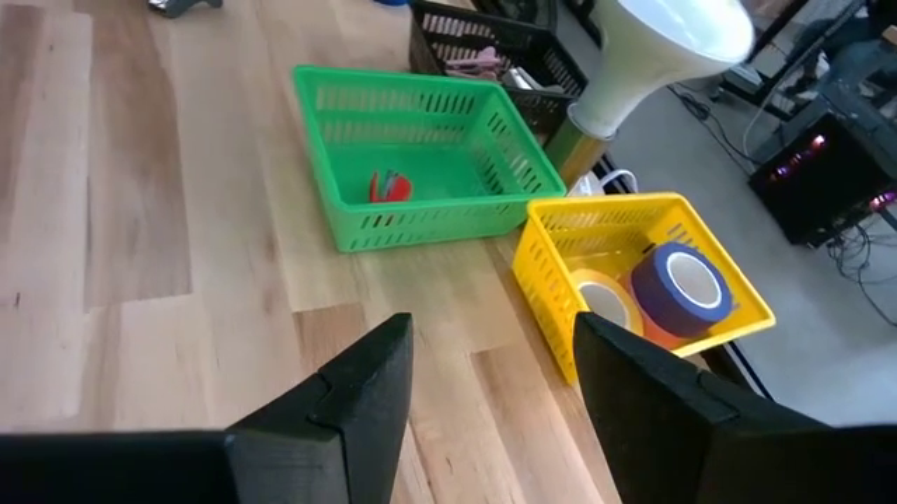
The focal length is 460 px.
(1) If claim one is that the green basket @ (435, 128) is narrower than the purple tape roll @ (680, 289) and claim two is that the green basket @ (435, 128) is wider than the purple tape roll @ (680, 289), which is accurate, claim one or claim two?
Solution: claim two
(2) Would turning the camera to the left make the yellow basket @ (593, 233) drift toward the edge of the frame?
Solution: yes
(3) Does a leftward nudge carry the yellowish tape roll @ (608, 300) toward the centre or away from the centre of the image?
Solution: toward the centre
